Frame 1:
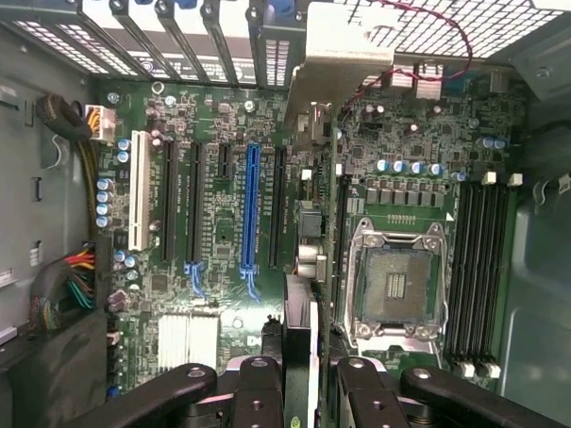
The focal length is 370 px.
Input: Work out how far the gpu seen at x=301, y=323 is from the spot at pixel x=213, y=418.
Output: approx 4.3 cm
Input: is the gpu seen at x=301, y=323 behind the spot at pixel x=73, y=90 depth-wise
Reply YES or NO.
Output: NO
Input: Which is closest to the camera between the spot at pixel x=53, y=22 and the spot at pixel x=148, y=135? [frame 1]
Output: The spot at pixel x=53, y=22 is nearer.
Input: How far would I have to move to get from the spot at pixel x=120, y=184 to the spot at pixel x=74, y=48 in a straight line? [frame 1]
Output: Around 9.8 cm, point to point.
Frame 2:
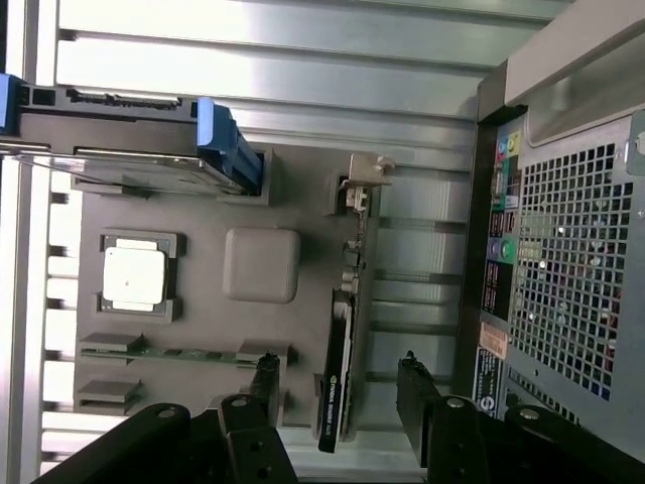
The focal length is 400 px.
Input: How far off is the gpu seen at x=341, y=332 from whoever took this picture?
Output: It's about 22.3 cm away.
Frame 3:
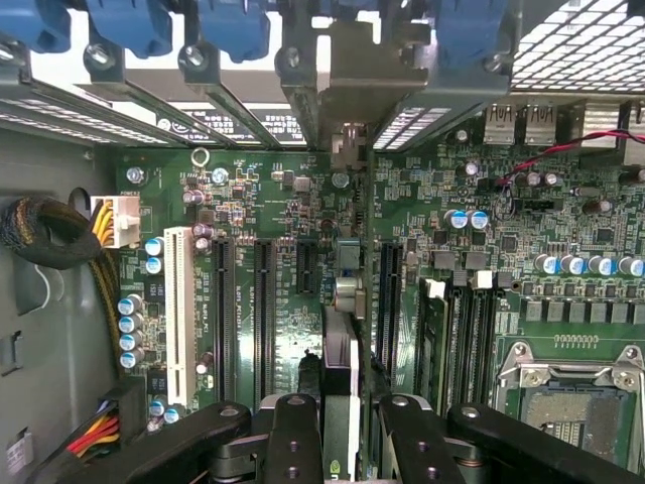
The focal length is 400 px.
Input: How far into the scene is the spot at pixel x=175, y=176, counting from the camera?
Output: Roughly 19.2 cm from the viewpoint.
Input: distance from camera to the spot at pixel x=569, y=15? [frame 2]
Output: Maybe 18.6 cm.
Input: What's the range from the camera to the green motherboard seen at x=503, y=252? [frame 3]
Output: Maybe 19.3 cm.
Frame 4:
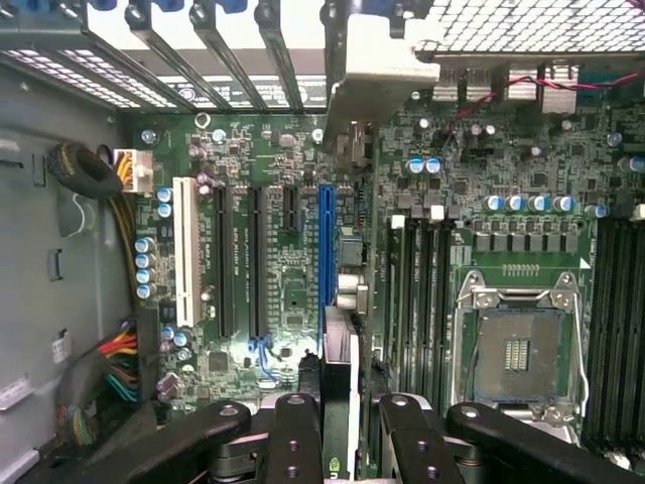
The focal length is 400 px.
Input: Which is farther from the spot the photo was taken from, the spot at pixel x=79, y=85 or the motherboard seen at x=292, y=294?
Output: My answer is the motherboard seen at x=292, y=294.
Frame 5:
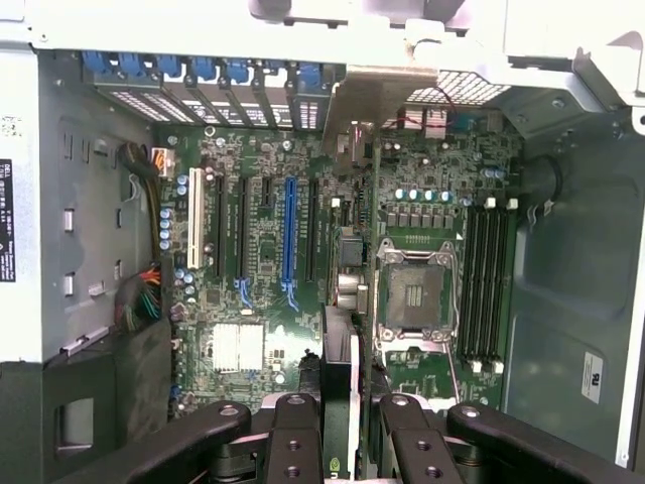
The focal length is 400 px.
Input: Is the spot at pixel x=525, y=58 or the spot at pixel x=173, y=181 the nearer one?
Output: The spot at pixel x=525, y=58 is nearer.
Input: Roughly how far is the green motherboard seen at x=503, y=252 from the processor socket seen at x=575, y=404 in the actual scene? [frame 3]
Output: About 8.7 cm apart.
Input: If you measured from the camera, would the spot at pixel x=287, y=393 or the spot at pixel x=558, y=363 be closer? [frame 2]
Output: The spot at pixel x=558, y=363 is the nearer one.
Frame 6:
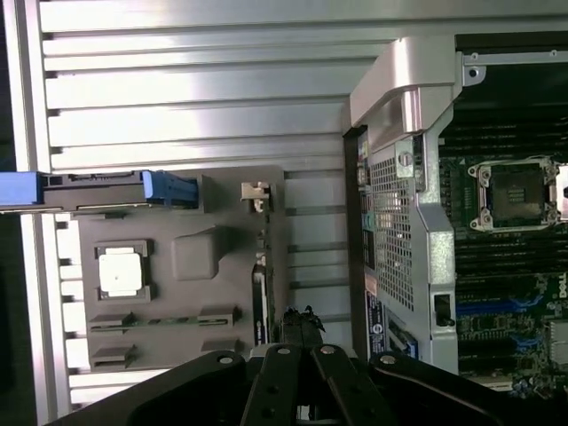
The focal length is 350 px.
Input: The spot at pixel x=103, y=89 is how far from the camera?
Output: The depth is 37.2 cm.
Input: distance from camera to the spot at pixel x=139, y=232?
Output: 36.7 cm from the camera.
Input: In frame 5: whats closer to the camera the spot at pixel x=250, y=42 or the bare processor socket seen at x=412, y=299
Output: That would be the spot at pixel x=250, y=42.
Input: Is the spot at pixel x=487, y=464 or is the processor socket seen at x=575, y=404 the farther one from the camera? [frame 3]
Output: It's the processor socket seen at x=575, y=404.
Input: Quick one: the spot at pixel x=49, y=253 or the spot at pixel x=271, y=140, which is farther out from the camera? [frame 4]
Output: My answer is the spot at pixel x=271, y=140.
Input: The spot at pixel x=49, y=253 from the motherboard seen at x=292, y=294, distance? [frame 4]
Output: It comes to 12.5 cm.
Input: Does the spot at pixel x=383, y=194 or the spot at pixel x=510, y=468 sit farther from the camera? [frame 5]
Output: The spot at pixel x=383, y=194, it's more distant.
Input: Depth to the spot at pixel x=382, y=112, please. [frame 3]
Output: Close to 10.6 cm.
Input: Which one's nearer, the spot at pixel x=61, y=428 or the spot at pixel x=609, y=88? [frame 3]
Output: It's the spot at pixel x=609, y=88.
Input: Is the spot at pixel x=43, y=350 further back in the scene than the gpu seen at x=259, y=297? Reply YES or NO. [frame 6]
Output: YES
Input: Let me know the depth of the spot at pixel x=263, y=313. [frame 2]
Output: The depth is 29.6 cm.
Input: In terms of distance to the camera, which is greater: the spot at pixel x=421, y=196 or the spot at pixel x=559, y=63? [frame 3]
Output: The spot at pixel x=421, y=196 is farther.
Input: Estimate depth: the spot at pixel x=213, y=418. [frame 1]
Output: I'd estimate 9.2 cm.
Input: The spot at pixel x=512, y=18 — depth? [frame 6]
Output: About 37.7 cm from the camera.
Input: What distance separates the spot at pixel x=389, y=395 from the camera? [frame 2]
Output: That's 30.7 cm.
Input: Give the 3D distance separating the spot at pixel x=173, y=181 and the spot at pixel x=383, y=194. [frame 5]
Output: I'd say 18.5 cm.
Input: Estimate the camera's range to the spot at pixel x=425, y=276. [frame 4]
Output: Roughly 23.3 cm.
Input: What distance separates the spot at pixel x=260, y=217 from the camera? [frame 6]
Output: The camera is 37.2 cm from the spot at pixel x=260, y=217.
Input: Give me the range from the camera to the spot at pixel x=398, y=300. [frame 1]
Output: It's roughly 28.8 cm from the lens.
